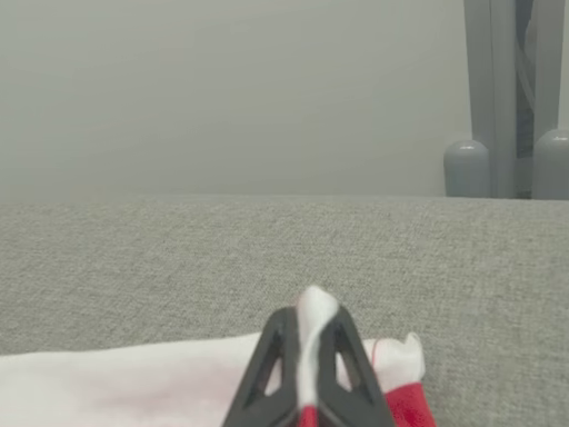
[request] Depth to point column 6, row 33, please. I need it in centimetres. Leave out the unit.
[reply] 62.6
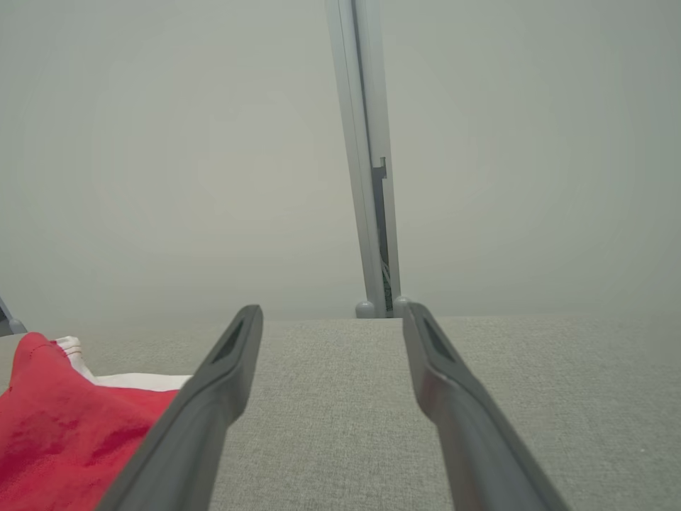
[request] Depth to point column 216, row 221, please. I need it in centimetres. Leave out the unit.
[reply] 68.6
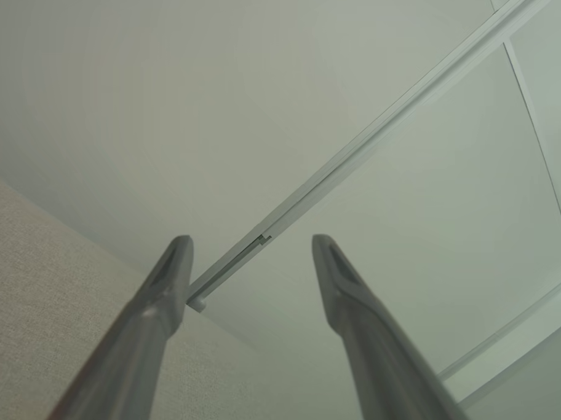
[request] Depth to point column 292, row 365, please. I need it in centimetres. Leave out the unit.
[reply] 101.3
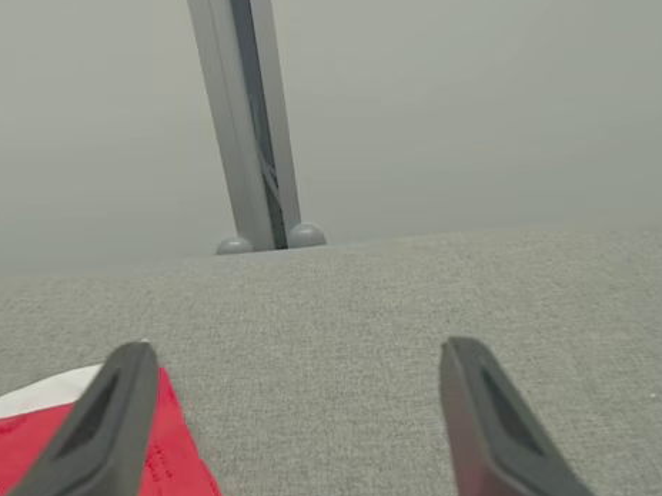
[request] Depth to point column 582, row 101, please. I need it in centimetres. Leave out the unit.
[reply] 66.6
